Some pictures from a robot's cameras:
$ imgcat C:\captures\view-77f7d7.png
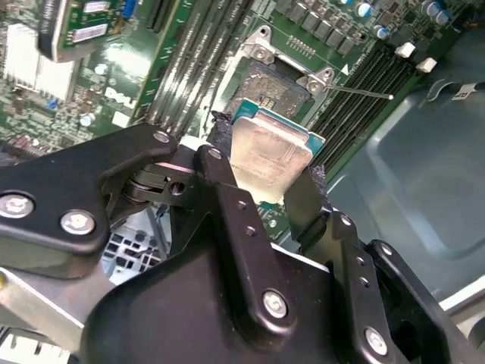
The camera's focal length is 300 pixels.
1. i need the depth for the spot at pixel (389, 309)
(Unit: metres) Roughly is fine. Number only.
0.10
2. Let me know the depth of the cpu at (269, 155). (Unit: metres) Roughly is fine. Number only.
0.15
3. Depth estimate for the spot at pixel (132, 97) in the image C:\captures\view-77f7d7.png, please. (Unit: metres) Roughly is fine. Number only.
0.24
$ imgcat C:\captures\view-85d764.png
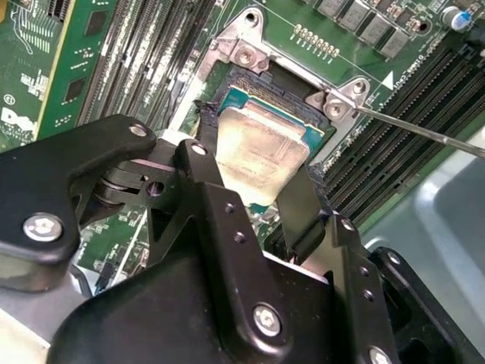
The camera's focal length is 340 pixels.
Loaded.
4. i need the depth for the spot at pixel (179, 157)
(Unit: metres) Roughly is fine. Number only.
0.11
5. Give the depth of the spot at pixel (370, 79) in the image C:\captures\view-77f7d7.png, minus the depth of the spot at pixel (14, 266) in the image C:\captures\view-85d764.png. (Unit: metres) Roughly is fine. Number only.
0.17
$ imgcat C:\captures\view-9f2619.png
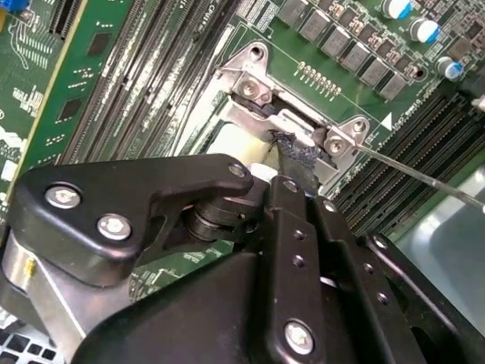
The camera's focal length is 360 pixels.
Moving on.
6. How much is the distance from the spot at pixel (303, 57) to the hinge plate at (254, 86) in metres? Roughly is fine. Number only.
0.02
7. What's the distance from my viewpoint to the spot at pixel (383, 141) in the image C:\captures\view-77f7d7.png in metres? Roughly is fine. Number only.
0.24
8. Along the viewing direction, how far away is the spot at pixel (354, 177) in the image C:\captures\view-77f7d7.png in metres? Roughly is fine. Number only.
0.25
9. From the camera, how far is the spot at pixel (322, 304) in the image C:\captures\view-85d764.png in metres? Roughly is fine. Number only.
0.09
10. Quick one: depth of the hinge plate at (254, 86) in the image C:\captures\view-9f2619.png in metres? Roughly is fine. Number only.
0.15
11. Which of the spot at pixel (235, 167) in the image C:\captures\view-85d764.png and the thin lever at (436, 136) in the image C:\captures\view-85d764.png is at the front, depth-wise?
thin lever at (436, 136) in the image C:\captures\view-85d764.png
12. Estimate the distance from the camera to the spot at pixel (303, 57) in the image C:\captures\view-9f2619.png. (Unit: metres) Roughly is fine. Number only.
0.15
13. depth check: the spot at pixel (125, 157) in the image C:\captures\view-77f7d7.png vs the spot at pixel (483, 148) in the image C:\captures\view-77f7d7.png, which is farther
spot at pixel (483, 148) in the image C:\captures\view-77f7d7.png
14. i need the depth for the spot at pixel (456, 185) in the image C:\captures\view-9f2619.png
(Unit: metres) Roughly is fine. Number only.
0.17
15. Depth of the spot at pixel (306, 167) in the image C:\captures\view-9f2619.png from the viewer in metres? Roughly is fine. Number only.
0.15
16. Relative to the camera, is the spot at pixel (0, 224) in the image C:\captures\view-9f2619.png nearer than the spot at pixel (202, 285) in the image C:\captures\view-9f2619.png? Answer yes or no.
no
